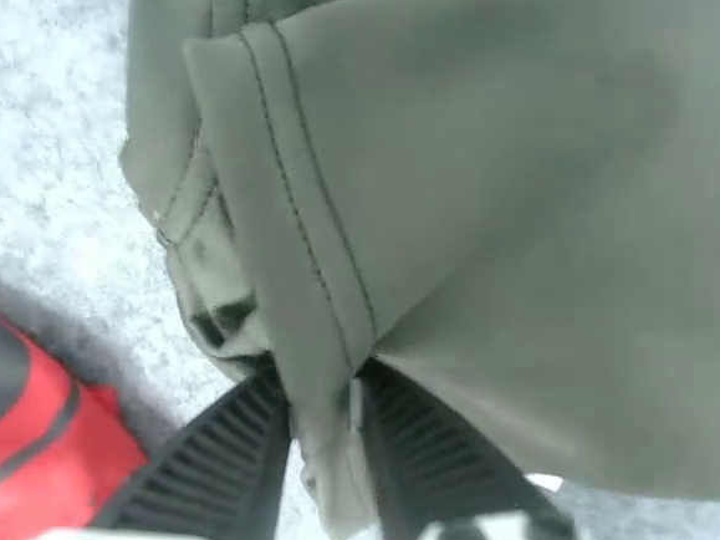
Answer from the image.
From where the picture was taken, the folded dark olive cotton shirt at 494,218 is about fourteen centimetres away.
In this photo, of the surface at 353,93 and the surface at 505,266, the more distant one is the surface at 505,266.
The z-distance from the camera to the surface at 357,90 is thirteen centimetres.
The range offset of the surface at 583,497 beyond the surface at 91,467 is five centimetres.
In this image, the depth of the surface at 500,21 is roughly twelve centimetres.
From the viewpoint of this photo, the surface at 15,259 is seventeen centimetres away.
Between the surface at 357,90 and the surface at 15,259, the distance is twelve centimetres.
